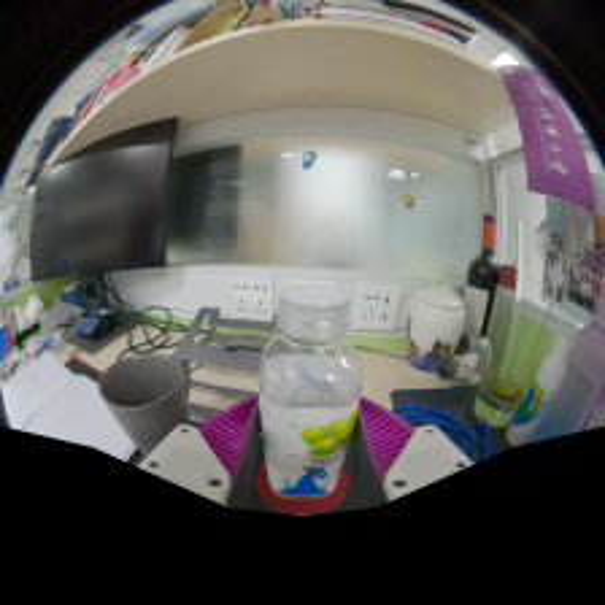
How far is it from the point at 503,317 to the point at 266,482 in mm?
365

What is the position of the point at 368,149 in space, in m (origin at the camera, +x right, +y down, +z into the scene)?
(0.120, -0.281, 0.360)

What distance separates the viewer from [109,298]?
0.47 metres

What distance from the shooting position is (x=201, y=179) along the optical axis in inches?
16.17

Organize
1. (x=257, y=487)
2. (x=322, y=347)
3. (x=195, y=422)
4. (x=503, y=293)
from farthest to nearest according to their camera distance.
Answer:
(x=503, y=293) → (x=195, y=422) → (x=257, y=487) → (x=322, y=347)

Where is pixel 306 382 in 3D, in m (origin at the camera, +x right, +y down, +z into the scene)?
(0.001, 0.034, 0.095)

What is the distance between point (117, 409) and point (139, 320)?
0.46 meters

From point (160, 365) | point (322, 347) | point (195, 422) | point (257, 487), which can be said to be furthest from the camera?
point (195, 422)

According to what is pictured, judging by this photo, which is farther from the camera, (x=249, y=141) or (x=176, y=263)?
(x=176, y=263)

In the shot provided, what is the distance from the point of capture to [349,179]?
0.39 meters

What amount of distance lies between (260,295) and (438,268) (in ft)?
1.16

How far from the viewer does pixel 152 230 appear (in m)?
0.38

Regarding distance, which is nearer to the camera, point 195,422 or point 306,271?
point 195,422

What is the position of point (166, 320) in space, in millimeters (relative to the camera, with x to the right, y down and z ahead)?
(-320, 44, 480)

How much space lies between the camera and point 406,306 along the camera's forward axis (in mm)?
404

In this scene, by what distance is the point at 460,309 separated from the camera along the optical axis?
0.967 feet

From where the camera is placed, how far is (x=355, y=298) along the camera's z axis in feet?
1.34

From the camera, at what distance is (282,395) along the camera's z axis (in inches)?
3.82

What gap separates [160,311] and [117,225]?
0.23 meters

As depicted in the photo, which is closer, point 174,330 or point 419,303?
point 419,303

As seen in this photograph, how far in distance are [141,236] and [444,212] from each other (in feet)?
1.97

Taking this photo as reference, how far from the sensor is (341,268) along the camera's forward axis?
439 millimetres

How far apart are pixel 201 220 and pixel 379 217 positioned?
35.7 cm
